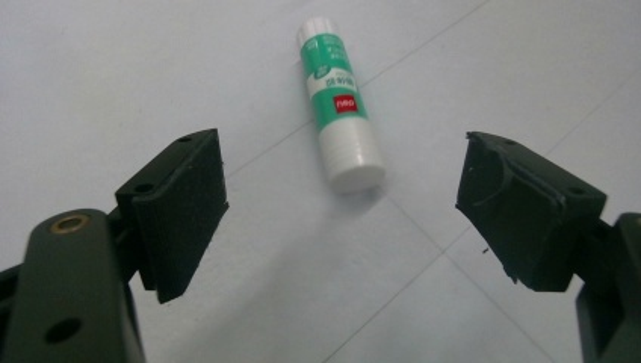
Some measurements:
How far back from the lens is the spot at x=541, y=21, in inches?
About 7.8 in.
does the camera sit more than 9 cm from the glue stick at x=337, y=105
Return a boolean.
True
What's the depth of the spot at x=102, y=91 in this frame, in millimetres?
About 192 mm.
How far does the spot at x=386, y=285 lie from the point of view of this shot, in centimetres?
About 13.4 cm.
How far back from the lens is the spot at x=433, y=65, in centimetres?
About 18.7 cm.
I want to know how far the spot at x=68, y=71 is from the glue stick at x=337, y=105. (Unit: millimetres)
About 175 mm.
